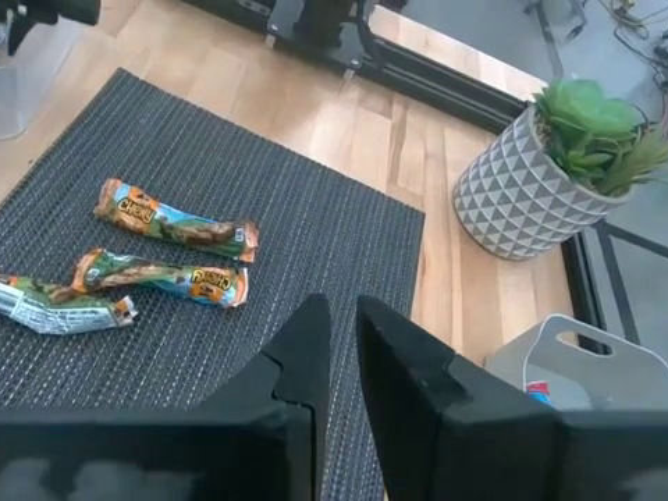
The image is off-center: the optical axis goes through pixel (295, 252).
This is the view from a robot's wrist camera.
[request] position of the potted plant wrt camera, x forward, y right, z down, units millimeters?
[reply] (416, 249, -74)
